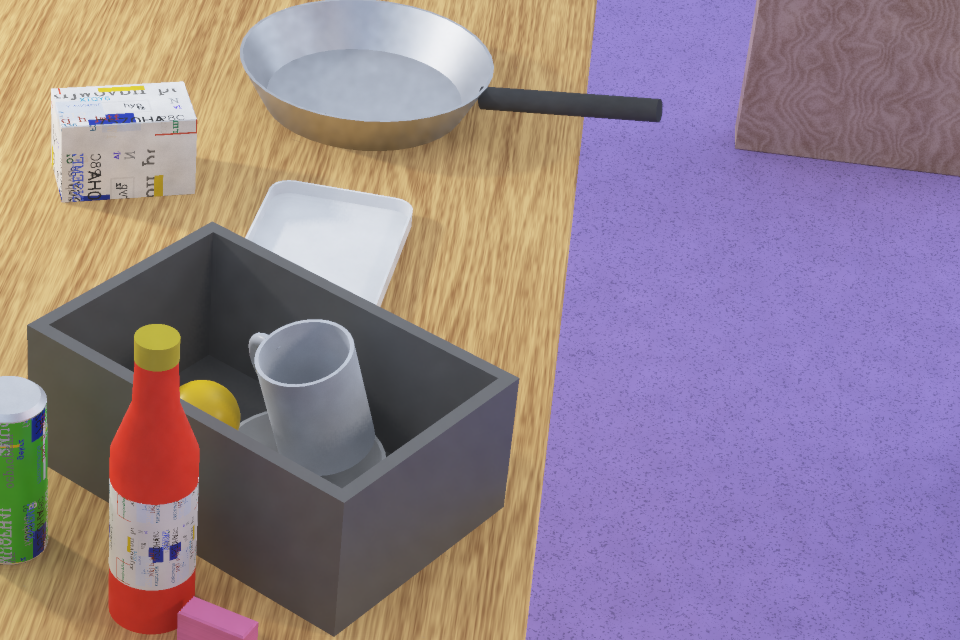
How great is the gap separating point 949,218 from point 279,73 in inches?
62.00

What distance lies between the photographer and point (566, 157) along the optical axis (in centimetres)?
233.1

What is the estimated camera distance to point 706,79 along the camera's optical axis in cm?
399.3

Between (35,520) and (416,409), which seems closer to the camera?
(35,520)

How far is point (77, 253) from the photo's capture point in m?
2.12

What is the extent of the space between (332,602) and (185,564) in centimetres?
10.5

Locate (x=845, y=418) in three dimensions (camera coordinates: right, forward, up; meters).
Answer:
(0.476, 3.260, -0.128)

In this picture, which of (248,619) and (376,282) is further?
(376,282)

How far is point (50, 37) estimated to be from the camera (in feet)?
7.98

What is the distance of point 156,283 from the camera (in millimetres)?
1915

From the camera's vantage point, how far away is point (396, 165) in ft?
7.52

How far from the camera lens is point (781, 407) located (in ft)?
10.72

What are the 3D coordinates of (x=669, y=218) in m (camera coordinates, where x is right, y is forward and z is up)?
(0.275, 3.633, 0.147)

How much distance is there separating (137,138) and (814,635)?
3.697 feet

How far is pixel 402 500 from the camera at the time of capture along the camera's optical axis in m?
1.75

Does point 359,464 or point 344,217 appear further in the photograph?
point 344,217

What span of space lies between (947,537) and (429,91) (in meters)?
1.03
